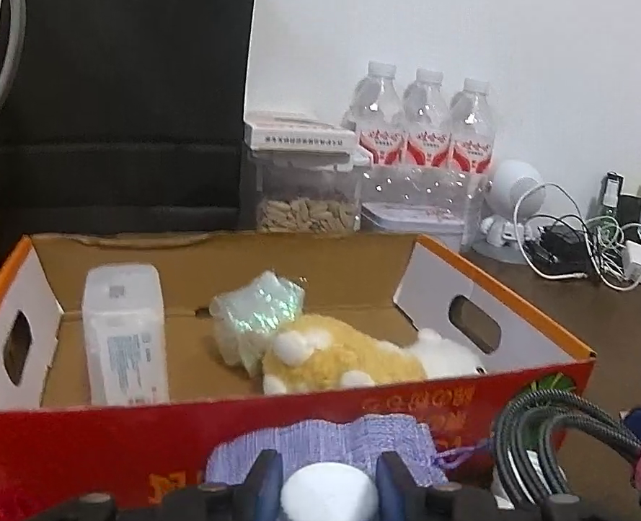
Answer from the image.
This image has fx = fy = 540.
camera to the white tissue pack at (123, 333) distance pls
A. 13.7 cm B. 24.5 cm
B
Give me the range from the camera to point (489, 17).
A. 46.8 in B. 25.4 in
B
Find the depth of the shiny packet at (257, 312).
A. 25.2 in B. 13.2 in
B
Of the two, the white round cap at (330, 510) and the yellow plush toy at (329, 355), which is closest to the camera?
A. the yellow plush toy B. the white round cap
B
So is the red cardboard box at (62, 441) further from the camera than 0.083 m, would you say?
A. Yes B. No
A
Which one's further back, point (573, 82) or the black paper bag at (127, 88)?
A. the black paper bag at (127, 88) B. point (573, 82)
B
